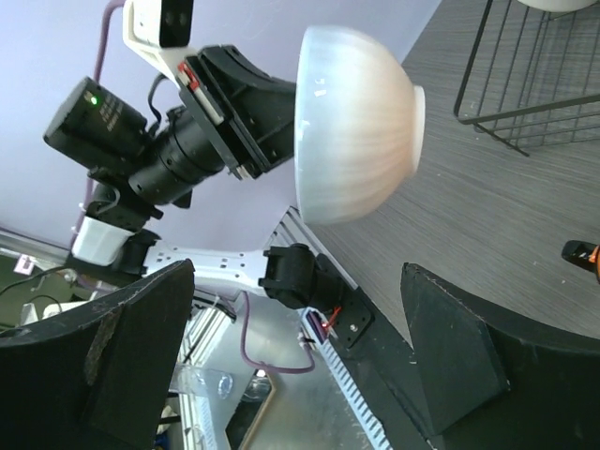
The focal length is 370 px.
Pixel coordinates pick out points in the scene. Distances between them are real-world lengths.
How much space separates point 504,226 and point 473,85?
25.5cm

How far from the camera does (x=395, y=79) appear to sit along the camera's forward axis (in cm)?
19.0

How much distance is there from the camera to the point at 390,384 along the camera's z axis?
483 mm

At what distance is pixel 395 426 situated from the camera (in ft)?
1.493

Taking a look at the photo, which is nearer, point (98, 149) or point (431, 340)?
point (431, 340)

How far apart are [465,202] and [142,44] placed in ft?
1.405

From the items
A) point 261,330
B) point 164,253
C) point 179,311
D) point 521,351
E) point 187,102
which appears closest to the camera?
point 521,351

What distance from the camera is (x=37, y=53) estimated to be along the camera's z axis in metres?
0.596

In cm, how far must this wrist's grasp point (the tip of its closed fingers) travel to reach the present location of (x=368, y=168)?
6.9

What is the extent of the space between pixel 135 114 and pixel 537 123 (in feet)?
1.502

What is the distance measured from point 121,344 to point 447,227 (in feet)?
1.607

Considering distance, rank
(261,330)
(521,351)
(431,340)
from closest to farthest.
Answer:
(521,351) → (431,340) → (261,330)

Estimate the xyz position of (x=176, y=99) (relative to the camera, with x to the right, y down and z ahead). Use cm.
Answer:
(-24.2, -24.1, 70.7)

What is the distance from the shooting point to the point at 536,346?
0.063 meters

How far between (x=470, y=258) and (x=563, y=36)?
31.9cm

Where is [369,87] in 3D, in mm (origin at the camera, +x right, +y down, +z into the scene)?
(33, -66, 177)

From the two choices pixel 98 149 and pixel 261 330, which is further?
pixel 261 330

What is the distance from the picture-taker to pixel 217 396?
787 millimetres

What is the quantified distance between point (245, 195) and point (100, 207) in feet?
1.553

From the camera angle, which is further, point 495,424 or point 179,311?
point 179,311

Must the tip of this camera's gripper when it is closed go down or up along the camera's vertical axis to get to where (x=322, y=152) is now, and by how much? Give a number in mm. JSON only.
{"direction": "up", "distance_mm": 53}

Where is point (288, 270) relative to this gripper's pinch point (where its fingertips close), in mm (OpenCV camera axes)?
(-17, 50, 394)

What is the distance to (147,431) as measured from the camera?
106 millimetres

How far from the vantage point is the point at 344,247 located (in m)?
0.674

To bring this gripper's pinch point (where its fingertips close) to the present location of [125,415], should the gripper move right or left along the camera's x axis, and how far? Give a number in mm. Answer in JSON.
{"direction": "left", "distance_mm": 42}

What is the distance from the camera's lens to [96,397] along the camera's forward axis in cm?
7.9

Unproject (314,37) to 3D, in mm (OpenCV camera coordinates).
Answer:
(7, -96, 186)
